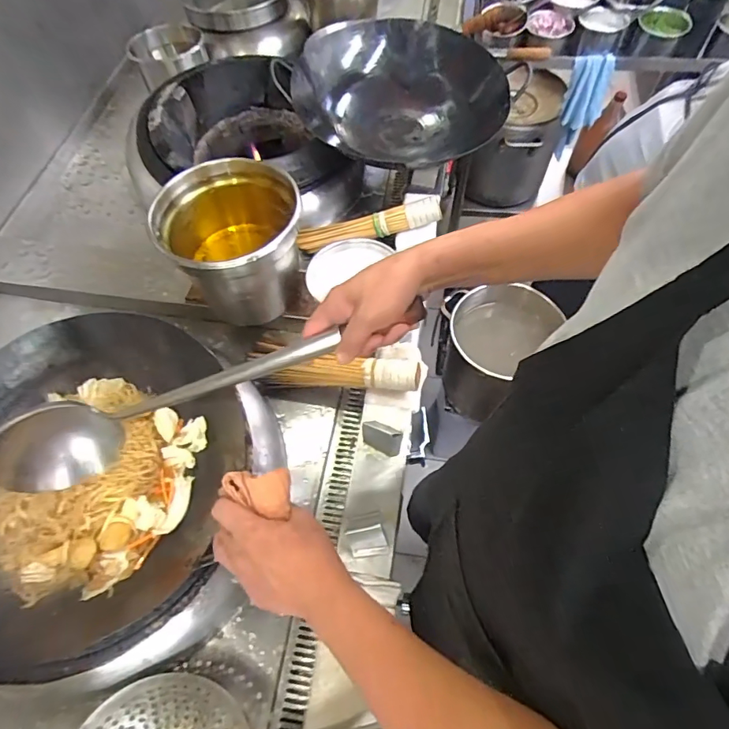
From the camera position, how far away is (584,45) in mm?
1146

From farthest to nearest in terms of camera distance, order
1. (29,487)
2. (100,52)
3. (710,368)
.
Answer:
(100,52) > (29,487) > (710,368)

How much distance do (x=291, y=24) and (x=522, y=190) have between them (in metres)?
0.850

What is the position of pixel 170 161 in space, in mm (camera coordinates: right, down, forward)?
(-394, -411, 943)

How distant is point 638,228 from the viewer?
10.79 inches

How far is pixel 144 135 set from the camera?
96.0 cm

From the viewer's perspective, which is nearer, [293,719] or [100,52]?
[293,719]

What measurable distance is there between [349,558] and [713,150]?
0.599 meters

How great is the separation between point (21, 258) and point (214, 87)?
559 millimetres

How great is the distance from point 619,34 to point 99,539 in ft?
4.911

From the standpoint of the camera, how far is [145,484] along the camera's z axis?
2.079 feet

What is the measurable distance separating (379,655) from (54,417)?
0.432 meters

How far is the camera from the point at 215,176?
2.545ft

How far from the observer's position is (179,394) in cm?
52.3

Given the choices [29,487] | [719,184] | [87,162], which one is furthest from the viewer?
[87,162]

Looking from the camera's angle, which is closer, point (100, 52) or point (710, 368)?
point (710, 368)

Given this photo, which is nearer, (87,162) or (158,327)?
(158,327)

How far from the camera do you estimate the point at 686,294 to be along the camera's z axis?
20.3 centimetres

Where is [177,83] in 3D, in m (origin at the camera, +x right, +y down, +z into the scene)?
(-0.410, -0.615, 1.019)

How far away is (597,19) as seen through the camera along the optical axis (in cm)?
114.3

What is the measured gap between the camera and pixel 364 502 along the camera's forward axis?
69.3 centimetres

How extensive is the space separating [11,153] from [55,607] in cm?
105.3

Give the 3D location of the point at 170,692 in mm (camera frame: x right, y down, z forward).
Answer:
(-244, 412, 585)
